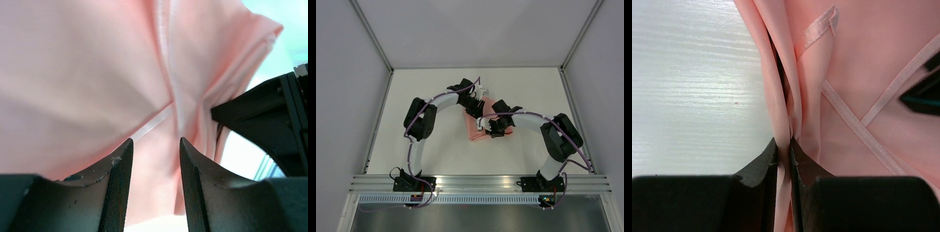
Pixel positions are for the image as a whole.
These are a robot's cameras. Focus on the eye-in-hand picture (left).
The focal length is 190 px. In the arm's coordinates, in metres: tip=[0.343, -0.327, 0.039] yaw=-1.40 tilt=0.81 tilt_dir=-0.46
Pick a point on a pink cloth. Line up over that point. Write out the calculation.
Pink cloth: at (86, 72)
Spot straight below the gripper: (139, 131)
Offset right in the image: about -0.043 m
Offset up in the image: about 0.053 m
Image right, in the arm's axes = (cos(yaw), sin(yaw)) = (cos(-1.40), sin(-1.40)) = (0.170, -0.985)
Image up, in the arm's axes = (-sin(yaw), cos(yaw)) = (0.985, 0.170)
Move = offset right * image right + offset up * image up = -0.043 * (0.170, -0.985) + 0.053 * (0.985, 0.170) = (0.045, 0.051) m
Goal = tip + move = (0.343, -0.327) + (0.045, 0.051) = (0.388, -0.276) m
Length of the move = sqrt(0.045^2 + 0.051^2) = 0.068 m
Lined up to begin with (within 0.02 m)? 0.068 >= 0.02, so no
